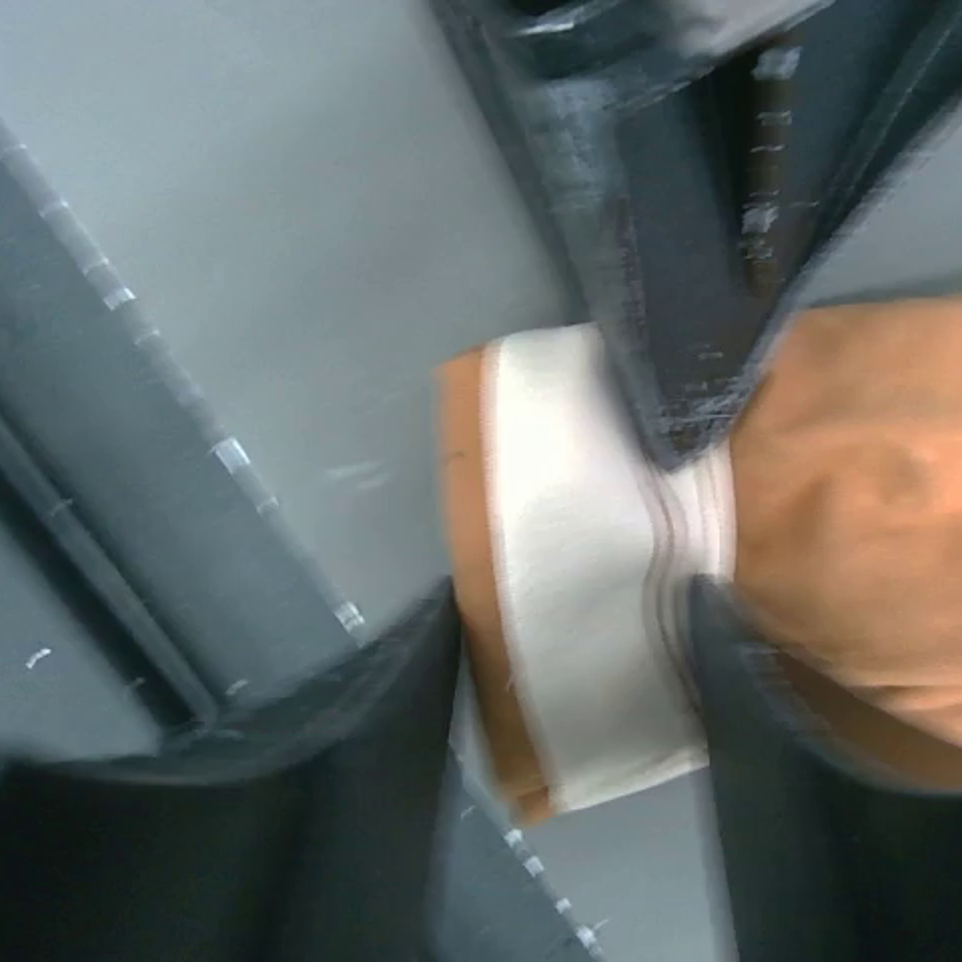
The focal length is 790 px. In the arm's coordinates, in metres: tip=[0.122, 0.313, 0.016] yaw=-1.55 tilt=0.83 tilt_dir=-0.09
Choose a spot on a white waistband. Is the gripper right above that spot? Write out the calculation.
White waistband: at (588, 602)
Spot straight below the gripper: (577, 594)
Gap right in the picture ≈ 0.000 m
Gap up in the picture ≈ 0.003 m
Picture right, in the arm's axes = (cos(yaw), sin(yaw)) = (cos(-1.55), sin(-1.55)) = (0.021, -1.000)
Picture up, in the arm's axes = (-sin(yaw), cos(yaw)) = (1.000, 0.021)
Move = gap right · picture right + gap up · picture up = 0.000 · (0.021, -1.000) + 0.003 · (1.000, 0.021) = (0.003, 0.000) m
Goal = tip + move = (0.122, 0.313) + (0.003, 0.000) = (0.125, 0.313) m
Distance to move = √(0.003² + 0.000²) = 0.003 m
Lined up (within 0.02 m)? 0.003 < 0.02, so yes
